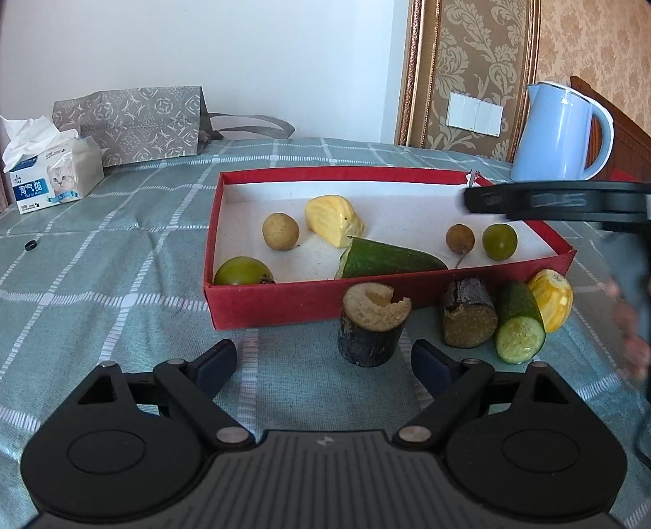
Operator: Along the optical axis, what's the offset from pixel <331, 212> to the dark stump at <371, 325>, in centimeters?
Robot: -9.6
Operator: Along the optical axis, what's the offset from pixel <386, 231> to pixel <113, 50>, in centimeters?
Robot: 23.1
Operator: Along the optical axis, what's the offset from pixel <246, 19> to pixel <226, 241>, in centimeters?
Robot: -31.3
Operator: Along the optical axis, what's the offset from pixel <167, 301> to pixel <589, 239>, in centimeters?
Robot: 17.0
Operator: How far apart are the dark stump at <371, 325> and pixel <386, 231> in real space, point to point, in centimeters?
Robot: 15.6
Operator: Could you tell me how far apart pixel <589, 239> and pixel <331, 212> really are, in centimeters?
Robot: 42.7
